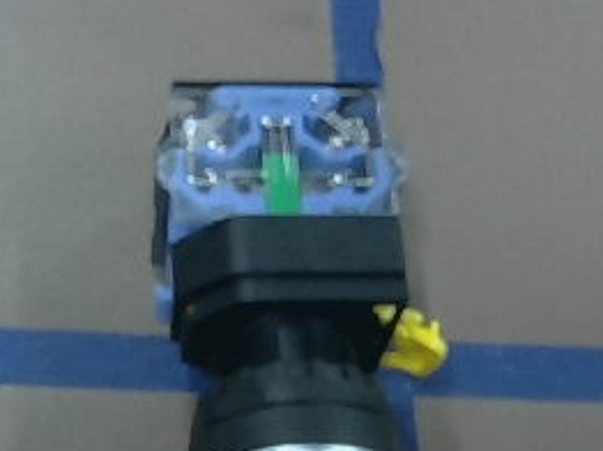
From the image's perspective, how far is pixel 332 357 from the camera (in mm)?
149

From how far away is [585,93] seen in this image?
21.3 centimetres

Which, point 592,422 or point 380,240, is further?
point 592,422

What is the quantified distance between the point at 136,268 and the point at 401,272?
50 mm

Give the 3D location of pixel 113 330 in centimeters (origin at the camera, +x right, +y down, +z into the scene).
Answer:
(-3.1, 1.7, 17.4)

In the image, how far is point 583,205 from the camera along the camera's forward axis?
0.659ft

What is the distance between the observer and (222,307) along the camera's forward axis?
0.491 ft

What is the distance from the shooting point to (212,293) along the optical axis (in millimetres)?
152

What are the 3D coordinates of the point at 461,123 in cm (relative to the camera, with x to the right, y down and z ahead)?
(2.9, -1.9, 20.6)

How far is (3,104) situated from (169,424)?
67 mm

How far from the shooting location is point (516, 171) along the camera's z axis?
0.664 feet

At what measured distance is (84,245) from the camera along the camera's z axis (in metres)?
0.181

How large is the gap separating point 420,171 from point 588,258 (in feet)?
0.107

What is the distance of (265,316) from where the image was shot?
5.97 inches

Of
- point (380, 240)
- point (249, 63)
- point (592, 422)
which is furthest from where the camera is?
point (249, 63)

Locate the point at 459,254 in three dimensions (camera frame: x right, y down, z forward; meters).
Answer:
(0.027, 0.005, 0.192)

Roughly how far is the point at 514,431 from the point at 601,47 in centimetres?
8.4

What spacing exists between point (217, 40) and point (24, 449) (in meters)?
0.087

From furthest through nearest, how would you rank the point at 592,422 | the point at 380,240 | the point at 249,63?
the point at 249,63 → the point at 592,422 → the point at 380,240

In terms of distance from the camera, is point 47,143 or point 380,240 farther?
point 47,143

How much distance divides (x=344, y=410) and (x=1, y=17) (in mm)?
107

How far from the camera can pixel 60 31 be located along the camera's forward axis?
20.2cm
